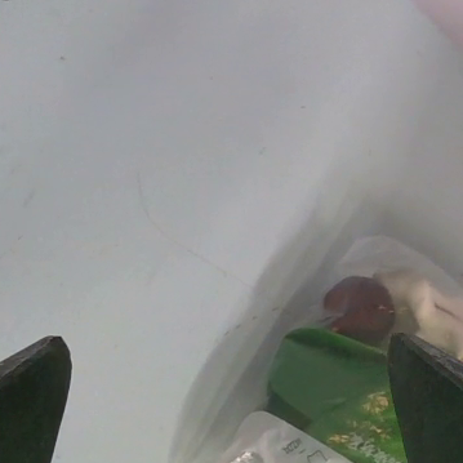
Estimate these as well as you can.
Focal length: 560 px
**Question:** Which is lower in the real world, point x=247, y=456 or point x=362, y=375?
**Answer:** It's point x=247, y=456.

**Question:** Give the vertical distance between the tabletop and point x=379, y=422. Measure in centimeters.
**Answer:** Its height is 7.5 cm.

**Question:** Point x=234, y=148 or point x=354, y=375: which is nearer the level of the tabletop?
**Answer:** It's point x=234, y=148.

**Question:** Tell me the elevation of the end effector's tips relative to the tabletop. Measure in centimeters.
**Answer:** I'd estimate 20.5 cm.

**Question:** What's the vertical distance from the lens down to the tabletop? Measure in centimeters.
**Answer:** The camera is at 33.8 cm.

